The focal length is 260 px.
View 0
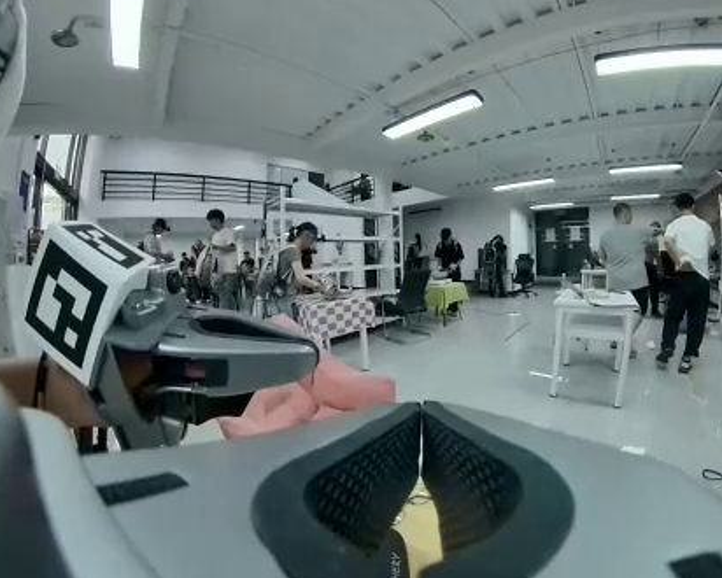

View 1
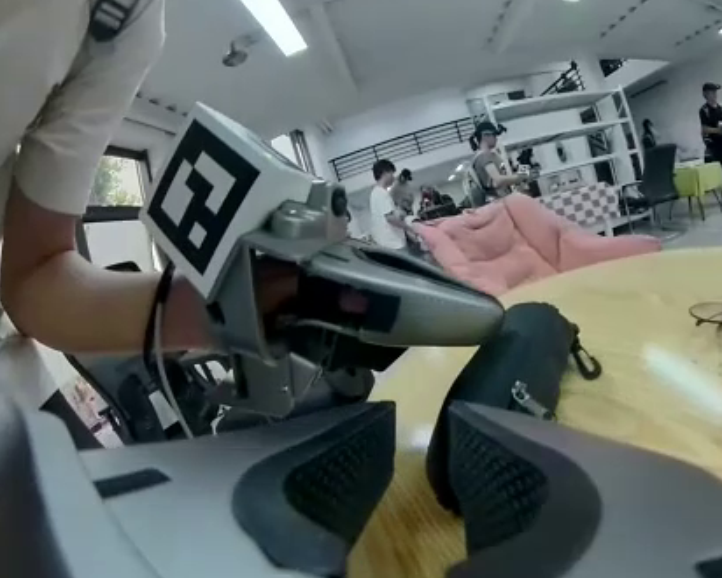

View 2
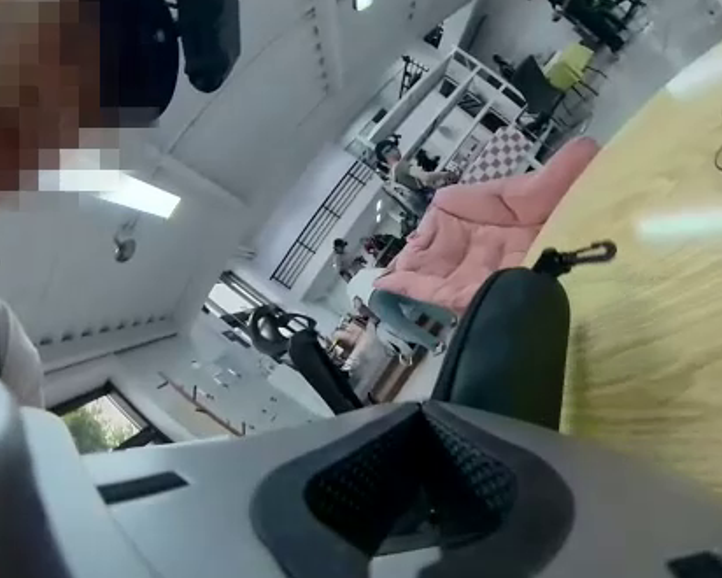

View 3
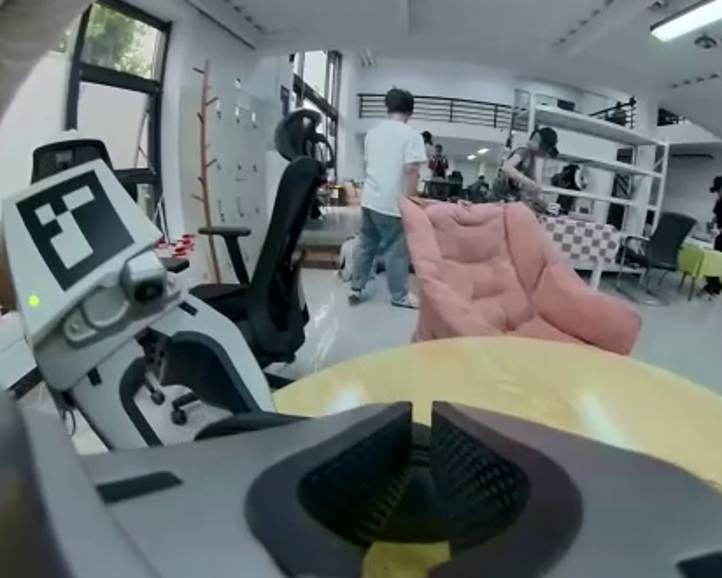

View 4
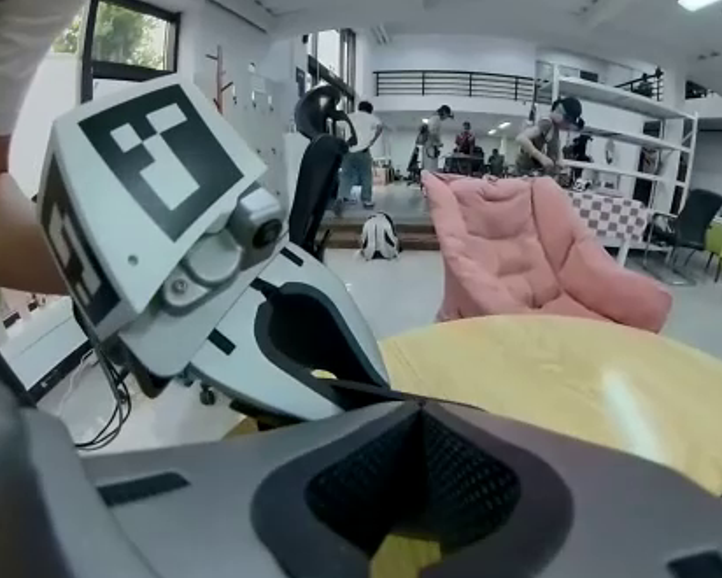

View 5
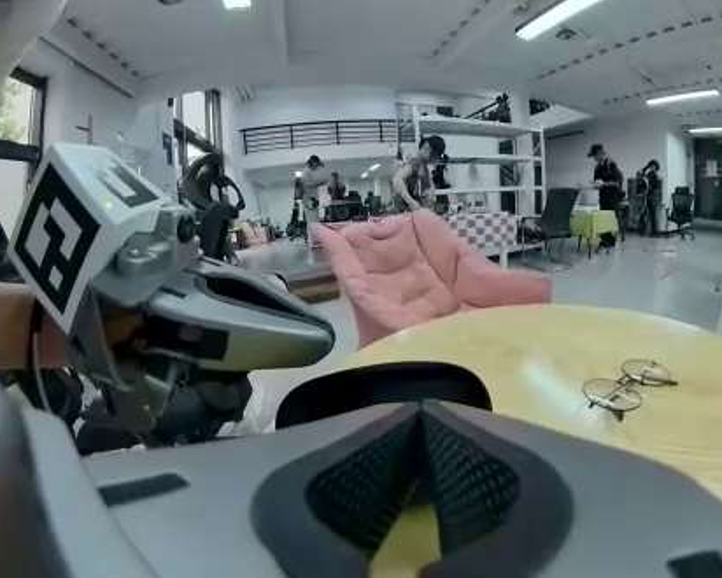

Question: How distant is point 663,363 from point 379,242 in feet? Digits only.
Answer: 3.2

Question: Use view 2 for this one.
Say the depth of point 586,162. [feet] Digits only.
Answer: 1.9

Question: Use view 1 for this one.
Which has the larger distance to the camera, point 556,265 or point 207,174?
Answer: point 556,265

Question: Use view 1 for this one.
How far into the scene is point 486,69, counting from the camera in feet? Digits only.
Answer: 9.2

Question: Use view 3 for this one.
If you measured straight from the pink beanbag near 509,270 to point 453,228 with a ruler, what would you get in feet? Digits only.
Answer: 1.0

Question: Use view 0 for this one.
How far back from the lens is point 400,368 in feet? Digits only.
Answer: 8.9

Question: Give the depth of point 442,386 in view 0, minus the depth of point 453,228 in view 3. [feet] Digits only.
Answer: 4.3

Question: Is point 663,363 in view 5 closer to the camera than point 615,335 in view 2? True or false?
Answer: False

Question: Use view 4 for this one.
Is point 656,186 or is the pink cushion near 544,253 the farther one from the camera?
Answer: point 656,186

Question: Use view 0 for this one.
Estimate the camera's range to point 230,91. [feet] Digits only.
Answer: 7.5

